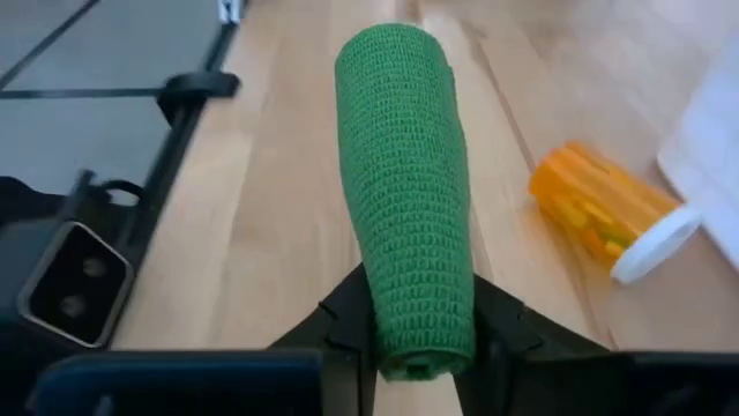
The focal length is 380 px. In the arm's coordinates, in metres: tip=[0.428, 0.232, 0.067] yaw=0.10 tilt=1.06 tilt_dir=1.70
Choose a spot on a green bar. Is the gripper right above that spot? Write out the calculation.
Green bar: at (407, 184)
Going straight down, the gripper lands at: (407, 273)
Error right in the picture: about -0.001 m
Error up in the picture: about 0.003 m
Picture right, in the arm's axes = (cos(yaw), sin(yaw)) = (cos(0.10), sin(0.10)) = (0.995, 0.100)
Picture up, in the arm's axes = (-sin(yaw), cos(yaw)) = (-0.100, 0.995)
Move = error right * picture right + error up * picture up = -0.001 * (0.995, 0.100) + 0.003 * (-0.100, 0.995) = (-0.001, 0.003) m
Goal = tip + move = (0.428, 0.232) + (-0.001, 0.003) = (0.427, 0.235) m
Length of the move = sqrt((-0.001)^2 + 0.003^2) = 0.003 m
Lined up (within 0.02 m)? 0.003 < 0.02, so yes
